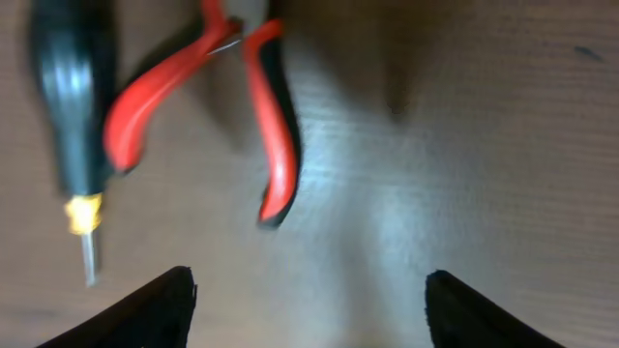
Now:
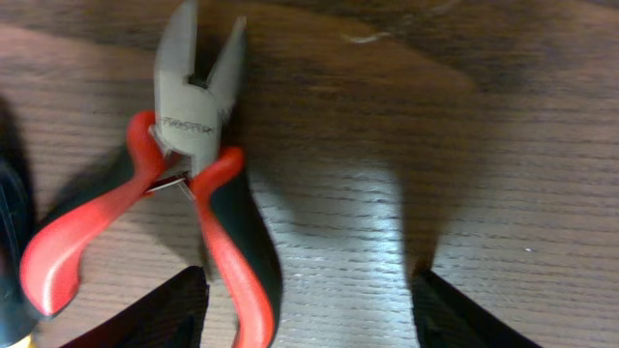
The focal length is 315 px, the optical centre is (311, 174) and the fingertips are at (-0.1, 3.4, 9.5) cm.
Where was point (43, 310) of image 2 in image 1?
[116, 165]
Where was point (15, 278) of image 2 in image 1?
[99, 139]
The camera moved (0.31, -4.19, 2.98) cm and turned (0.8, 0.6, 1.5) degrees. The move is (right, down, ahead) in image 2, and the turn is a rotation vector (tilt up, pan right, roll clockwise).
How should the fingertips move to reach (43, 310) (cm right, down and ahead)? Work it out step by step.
Match in image 1: (116, 165)
Lens distortion: small
Corrected for the turn = (116, 165) rotated by (-0.8, -0.6, -1.5) degrees = (111, 175)
Shift in y = 175 - 310 = -135 px
Pixels from centre = 175 - 174 = 1 px
Depth = (focal length * move down - pixels from centre * move ahead) / shift = (315 * (-4.19) - 1 * 2.98) / (-135) = (-1319.85 - 2.98) / (-135) = -1322.83 / (-135) = 9.8 cm
Right of the camera ≈ -8.5 cm
Down from the camera ≈ 4.3 cm
From the fingertips = (right, down, depth) - fingertips = (-8.5, 4.3, 9.8) - (-0.1, 3.4, 9.5) = (-8.4, 0.9, 0.3) cm
Between the fingers? no
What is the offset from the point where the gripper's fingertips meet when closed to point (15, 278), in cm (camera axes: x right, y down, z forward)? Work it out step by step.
Match in image 1: (99, 139)
Lens distortion: small
Corrected for the turn = (99, 139) rotated by (-0.8, -0.6, -1.5) degrees = (94, 149)
Shift in y = 149 - 278 = -129 px
Pixels from centre = 149 - 174 = -25 px
Depth = (focal length * move down - pixels from centre * move ahead) / shift = (315 * (-4.19) - (-25) * 2.98) / (-129) = (-1319.85 - (-74.5)) / (-129) = -1245.35 / (-129) = 9.7 cm
Right of the camera = (x - centre x) * depth / focal length = (15 - 311) * 9.7 / 315 = -9.1 cm
Down from the camera = (y - centre y) * depth / focal length = (278 - 174) * 9.7 / 315 = 3.2 cm
From the fingertips = (right, down, depth) - fingertips = (-9.1, 3.2, 9.7) - (-0.1, 3.4, 9.5) = (-9.0, -0.2, 0.2) cm
Between the fingers? no
